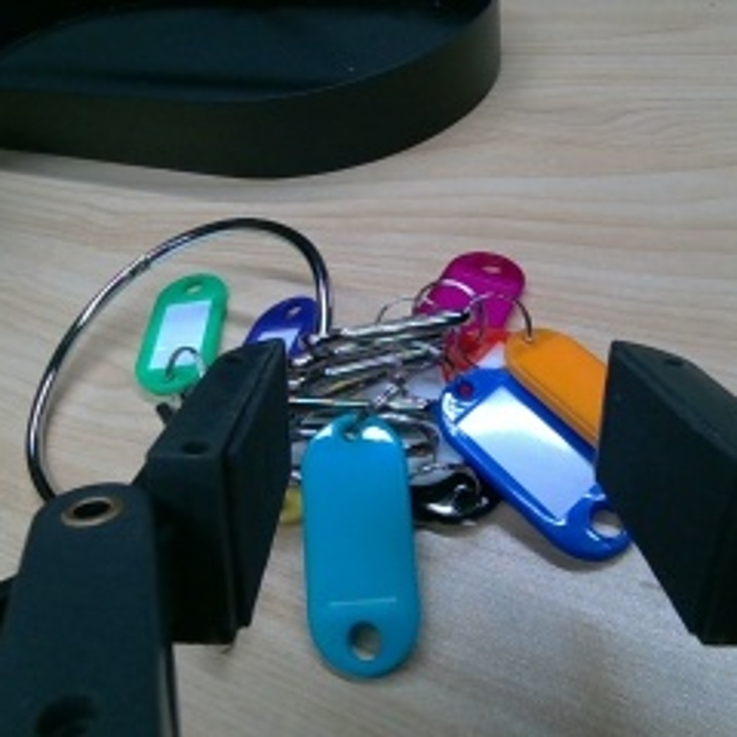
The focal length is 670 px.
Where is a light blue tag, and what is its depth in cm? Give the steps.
Position in the image: (357, 545)
Edge pixels: (350, 415), (368, 676)
Apparent size = sqrt((368 - 350)^2 + (676 - 415)^2) = 262 px
Physical size ≈ 4.8 cm
Depth = focal length * physical size / apparent size = 670 * 4.8 / 262 = 12.3 cm
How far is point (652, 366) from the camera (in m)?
0.090
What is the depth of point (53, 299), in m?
0.213
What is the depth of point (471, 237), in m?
0.201
